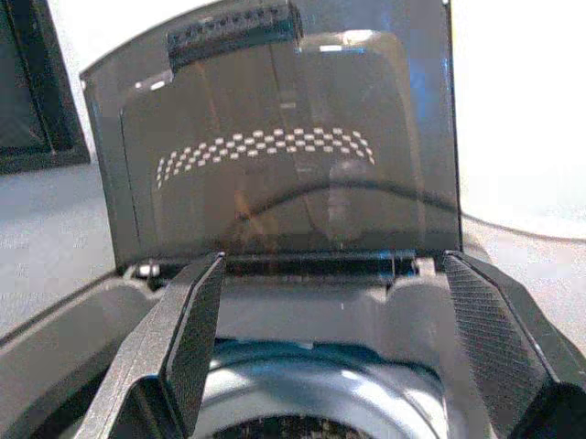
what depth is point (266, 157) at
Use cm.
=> 40.6 cm
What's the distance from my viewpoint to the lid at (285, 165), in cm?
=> 40.1 cm
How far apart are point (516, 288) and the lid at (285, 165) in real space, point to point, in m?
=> 0.329 m
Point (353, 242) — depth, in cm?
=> 39.1 cm
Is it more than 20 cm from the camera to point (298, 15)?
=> Yes
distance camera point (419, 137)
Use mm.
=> 346 mm
